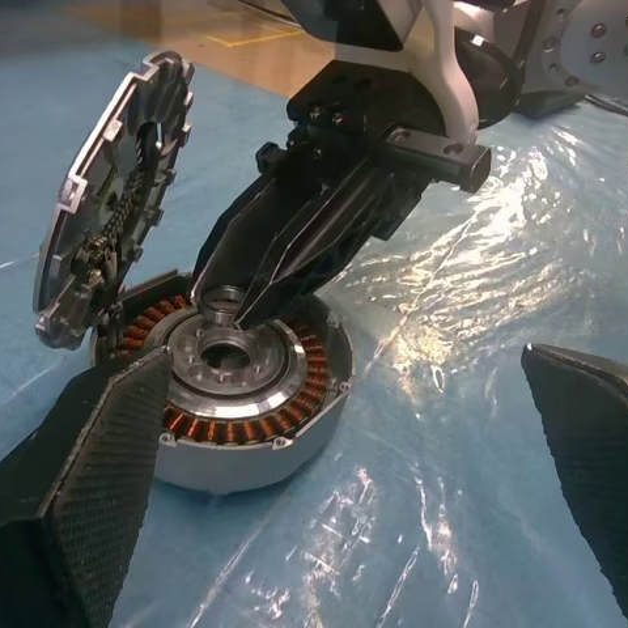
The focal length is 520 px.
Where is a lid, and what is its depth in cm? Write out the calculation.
Position in the image: (121, 175)
Endpoints: (47, 344), (176, 54)
Span in the image = √((176 − 47)² + (344 − 54)²) = 317 px
True span ≈ 8.5 cm
Distance from the camera = focal length × true span / span in the image = 520 × 8.5 / 317 = 13.9 cm
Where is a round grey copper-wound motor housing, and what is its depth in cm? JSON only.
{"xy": [254, 406], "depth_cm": 17.4}
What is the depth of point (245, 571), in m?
0.155
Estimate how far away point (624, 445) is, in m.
0.072
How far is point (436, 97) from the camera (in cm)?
18.0
